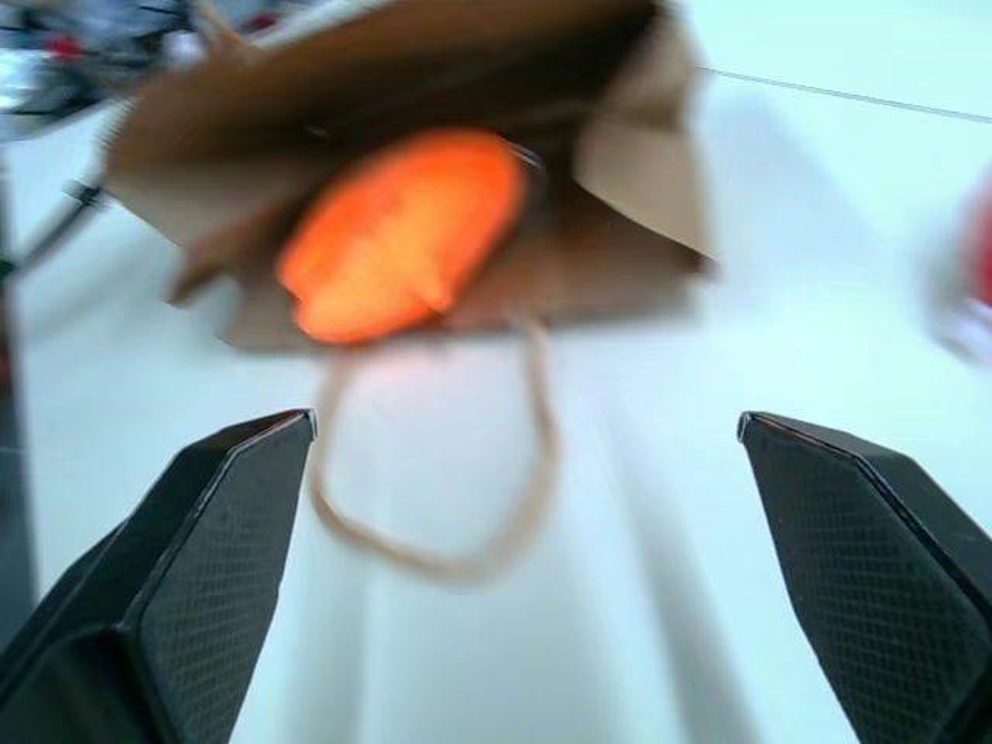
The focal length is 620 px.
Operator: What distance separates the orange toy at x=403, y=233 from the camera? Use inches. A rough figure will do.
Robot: 9 inches.
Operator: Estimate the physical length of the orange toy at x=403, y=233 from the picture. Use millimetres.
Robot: 112 millimetres.
